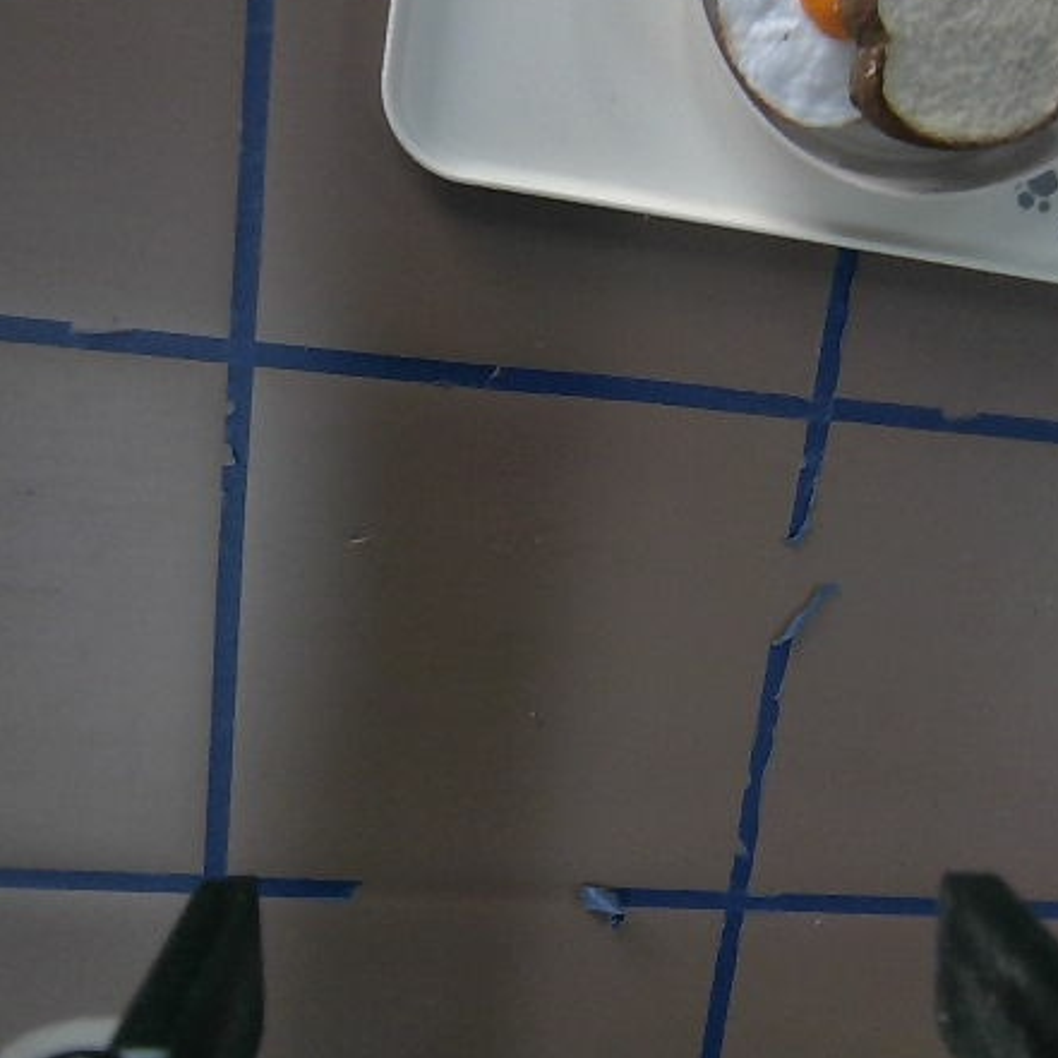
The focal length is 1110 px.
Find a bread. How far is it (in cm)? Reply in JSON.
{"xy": [968, 20], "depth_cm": 40.4}
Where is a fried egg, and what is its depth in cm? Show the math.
Location: (788, 44)
Edges: (721, 28), (843, 24)
Apparent size = sqrt((843 - 721)**2 + (28 - 24)**2) = 122 px
Real size ~ 4.4 cm
Depth = focal length * real size / apparent size = 1110 * 4.4 / 122 = 40.0 cm
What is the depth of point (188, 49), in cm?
41.3
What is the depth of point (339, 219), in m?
0.434
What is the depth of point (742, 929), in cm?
52.9
